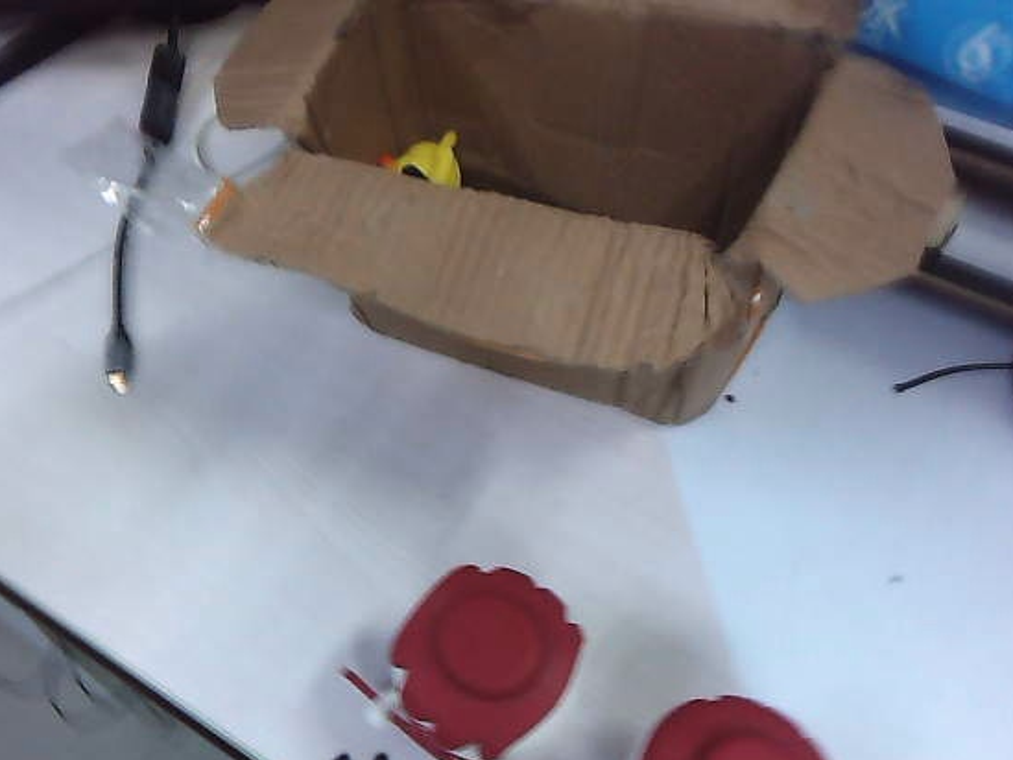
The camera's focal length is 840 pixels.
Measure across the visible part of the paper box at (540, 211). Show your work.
True size ≈ 26.6 cm
Edge pixels: (209, 211), (941, 211)
Size in pixels = 941 − 209 = 732 px
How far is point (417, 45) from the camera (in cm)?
40.2
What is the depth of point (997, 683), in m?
0.341
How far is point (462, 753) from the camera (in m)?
0.296
